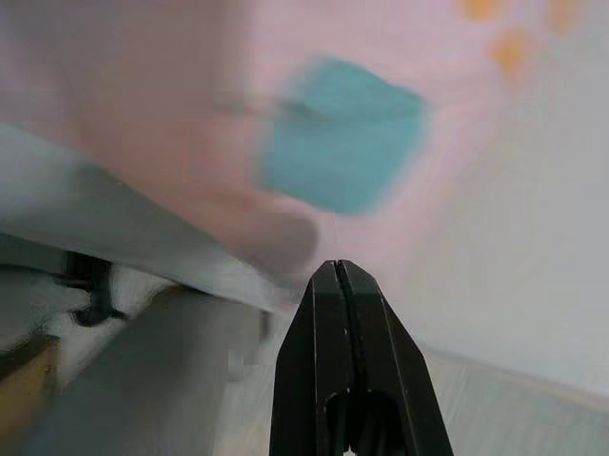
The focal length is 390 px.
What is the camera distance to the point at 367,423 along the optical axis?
74 mm

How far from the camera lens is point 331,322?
75 millimetres

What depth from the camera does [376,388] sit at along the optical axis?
2.69 inches

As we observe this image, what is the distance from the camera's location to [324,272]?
0.119 meters

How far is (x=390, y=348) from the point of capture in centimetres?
7.9

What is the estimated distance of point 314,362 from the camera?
67 millimetres

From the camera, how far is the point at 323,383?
0.215 feet
